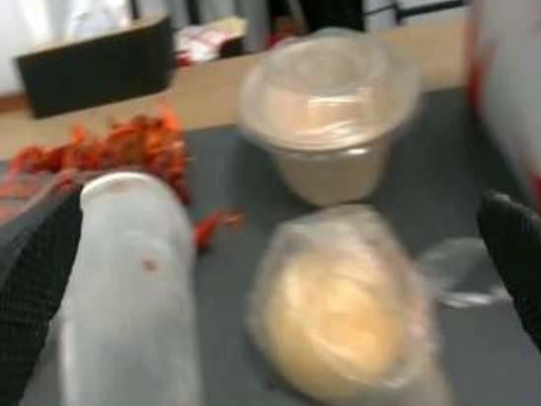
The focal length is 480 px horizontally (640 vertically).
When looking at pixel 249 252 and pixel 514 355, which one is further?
pixel 249 252

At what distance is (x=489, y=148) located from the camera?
0.427 meters

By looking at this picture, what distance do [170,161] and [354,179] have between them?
193mm

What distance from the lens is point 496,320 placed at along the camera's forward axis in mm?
278

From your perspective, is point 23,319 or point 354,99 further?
point 354,99

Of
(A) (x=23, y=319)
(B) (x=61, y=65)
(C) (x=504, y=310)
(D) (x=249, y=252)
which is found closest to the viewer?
(A) (x=23, y=319)

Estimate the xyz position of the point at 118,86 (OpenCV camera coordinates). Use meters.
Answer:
(-0.236, -0.135, 0.725)

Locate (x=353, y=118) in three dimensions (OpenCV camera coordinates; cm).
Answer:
(5.9, -4.6, 34.8)

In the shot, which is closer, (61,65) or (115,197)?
(115,197)

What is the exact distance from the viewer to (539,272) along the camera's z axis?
0.338ft

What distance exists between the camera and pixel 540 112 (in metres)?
0.300

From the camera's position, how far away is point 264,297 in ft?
0.896

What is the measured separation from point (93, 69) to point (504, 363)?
63.9cm

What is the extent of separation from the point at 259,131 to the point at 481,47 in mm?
191

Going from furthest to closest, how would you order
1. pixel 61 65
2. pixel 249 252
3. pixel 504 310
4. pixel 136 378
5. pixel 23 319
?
pixel 61 65 → pixel 249 252 → pixel 504 310 → pixel 136 378 → pixel 23 319

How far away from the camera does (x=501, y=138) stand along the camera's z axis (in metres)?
0.388

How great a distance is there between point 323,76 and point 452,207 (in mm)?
124

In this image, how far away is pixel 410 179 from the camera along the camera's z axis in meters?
0.411

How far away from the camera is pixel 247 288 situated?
0.347m

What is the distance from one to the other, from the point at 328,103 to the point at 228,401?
17.2 centimetres

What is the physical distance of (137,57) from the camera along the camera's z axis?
70.8 cm

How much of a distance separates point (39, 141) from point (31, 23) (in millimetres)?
201

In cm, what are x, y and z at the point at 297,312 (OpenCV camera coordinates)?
(1.3, 4.3, 25.1)
